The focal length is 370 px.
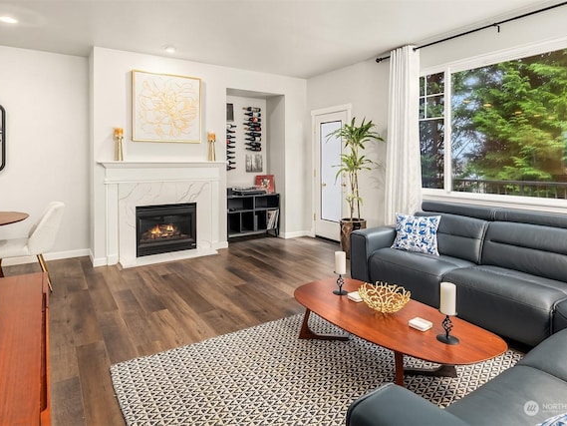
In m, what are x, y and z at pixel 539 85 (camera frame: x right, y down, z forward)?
(2.51, -1.25, 3.70)

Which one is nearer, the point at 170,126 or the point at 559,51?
the point at 559,51

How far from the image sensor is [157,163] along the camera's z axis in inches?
197

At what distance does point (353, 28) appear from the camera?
4.08 metres

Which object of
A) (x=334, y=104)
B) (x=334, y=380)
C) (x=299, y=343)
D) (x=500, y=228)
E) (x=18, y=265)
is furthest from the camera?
(x=334, y=104)

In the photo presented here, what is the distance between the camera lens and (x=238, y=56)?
5095 mm

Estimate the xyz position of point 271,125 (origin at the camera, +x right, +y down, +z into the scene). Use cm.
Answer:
(-22, -161, 686)

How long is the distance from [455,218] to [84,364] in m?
3.37

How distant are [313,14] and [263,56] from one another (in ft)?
5.05

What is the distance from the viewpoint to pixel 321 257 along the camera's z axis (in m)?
5.19

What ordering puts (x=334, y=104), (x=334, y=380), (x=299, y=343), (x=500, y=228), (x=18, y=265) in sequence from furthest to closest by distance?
(x=334, y=104) → (x=18, y=265) → (x=500, y=228) → (x=299, y=343) → (x=334, y=380)

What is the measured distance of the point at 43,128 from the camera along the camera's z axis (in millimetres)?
4825

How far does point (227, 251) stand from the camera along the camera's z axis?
18.4 ft

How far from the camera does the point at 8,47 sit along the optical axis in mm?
4557

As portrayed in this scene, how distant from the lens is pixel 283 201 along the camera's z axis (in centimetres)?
659

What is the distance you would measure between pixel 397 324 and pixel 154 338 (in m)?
1.76

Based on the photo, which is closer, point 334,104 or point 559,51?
point 559,51

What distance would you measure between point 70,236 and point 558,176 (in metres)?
5.79

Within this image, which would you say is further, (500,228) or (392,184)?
(392,184)

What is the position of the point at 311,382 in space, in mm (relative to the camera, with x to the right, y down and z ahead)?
(165, 1005, 2223)

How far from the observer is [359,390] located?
215cm

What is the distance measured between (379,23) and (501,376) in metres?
3.56

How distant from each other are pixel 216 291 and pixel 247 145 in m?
3.63
